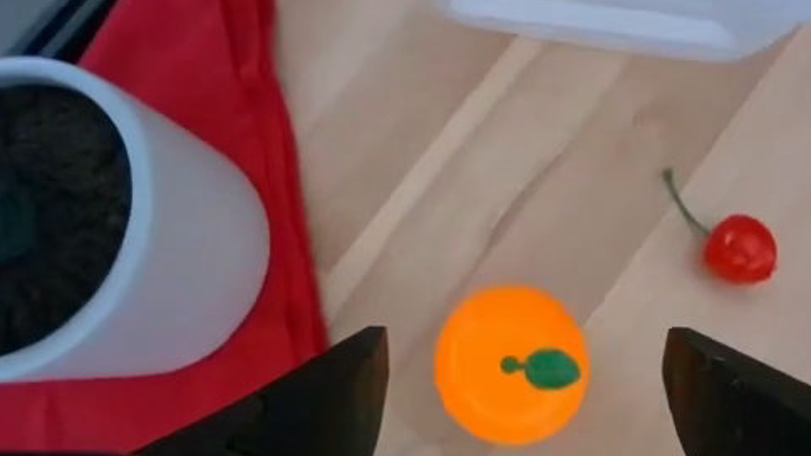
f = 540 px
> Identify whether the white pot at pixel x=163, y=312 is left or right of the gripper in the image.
left
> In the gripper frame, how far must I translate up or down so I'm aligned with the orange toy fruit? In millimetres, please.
down: 29 mm
